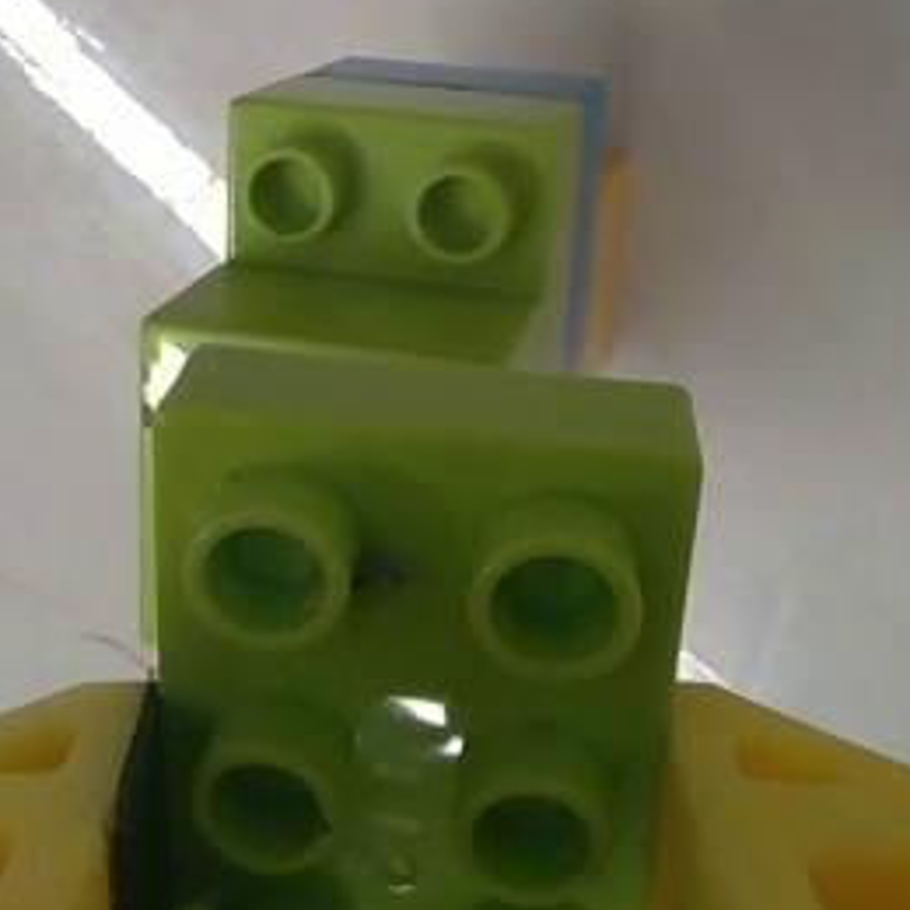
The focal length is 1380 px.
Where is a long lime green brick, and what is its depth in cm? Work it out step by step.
Pixel: (425, 565)
Edges: (166, 722), (666, 722)
Apparent size = 666 - 166 = 500 px
True size: about 3.1 cm
Depth = focal length * true size / apparent size = 1380 * 3.1 / 500 = 8.6 cm
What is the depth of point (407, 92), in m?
0.146
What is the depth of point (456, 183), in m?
0.130
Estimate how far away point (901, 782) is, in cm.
7.6
